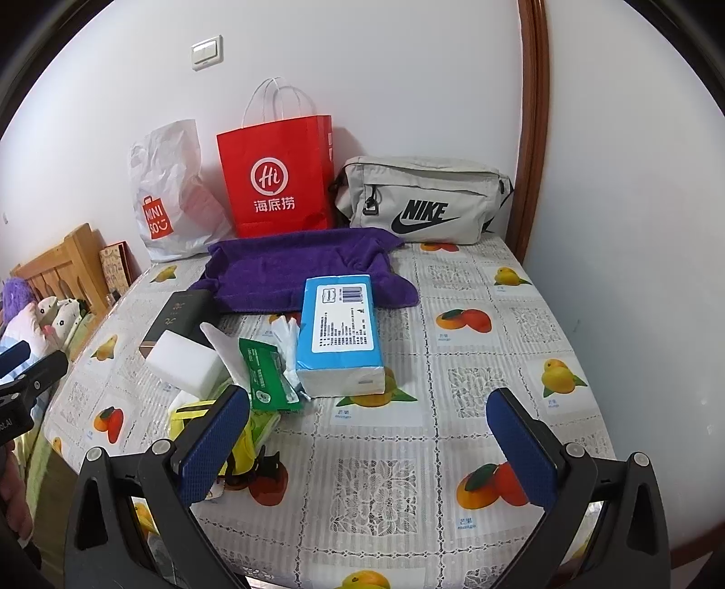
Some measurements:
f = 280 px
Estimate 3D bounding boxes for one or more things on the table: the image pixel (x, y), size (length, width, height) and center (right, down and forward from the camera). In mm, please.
1. blue and white box: [339, 354]; [150, 87, 61]; [-28, 50, 336] mm

